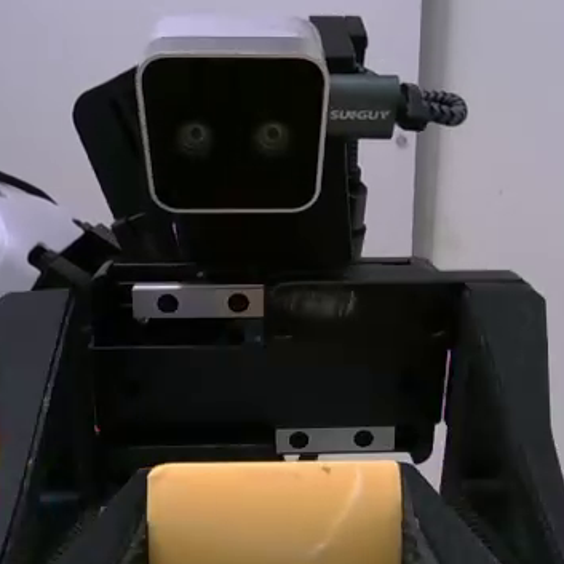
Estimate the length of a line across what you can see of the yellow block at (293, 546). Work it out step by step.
True span: about 3.1 cm
Opposite edges: (149, 549), (400, 544)
Apparent span = sqrt((400 - 149)^2 + (549 - 544)^2) = 251 px
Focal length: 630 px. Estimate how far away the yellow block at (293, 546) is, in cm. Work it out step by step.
Depth = focal length * true span / apparent span = 630 * 3.1 / 251 = 7.8 cm
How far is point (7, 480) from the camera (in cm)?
11.4
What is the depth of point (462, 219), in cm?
77.9
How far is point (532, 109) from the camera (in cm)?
60.4
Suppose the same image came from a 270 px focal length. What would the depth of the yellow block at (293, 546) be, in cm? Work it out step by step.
Depth = focal length * true span / apparent span = 270 * 3.1 / 251 = 3.3 cm
